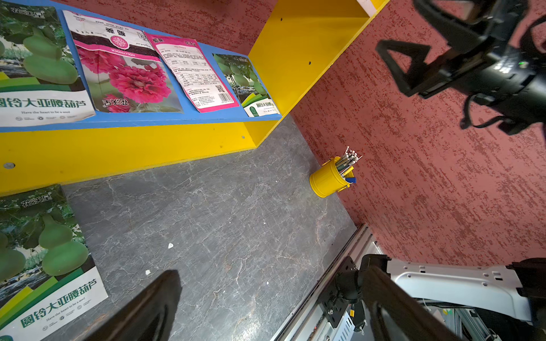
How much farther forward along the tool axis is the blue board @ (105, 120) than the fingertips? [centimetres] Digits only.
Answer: 17.8
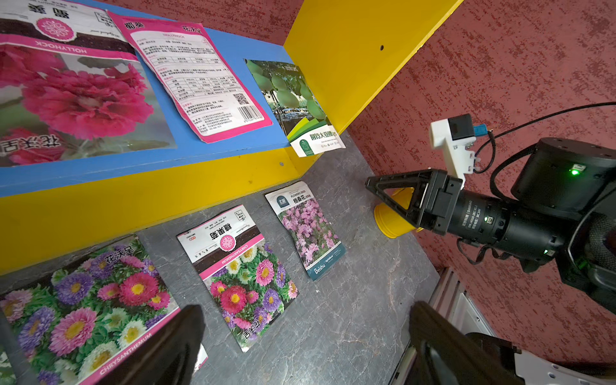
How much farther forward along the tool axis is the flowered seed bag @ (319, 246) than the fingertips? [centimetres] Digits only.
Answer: 26.5
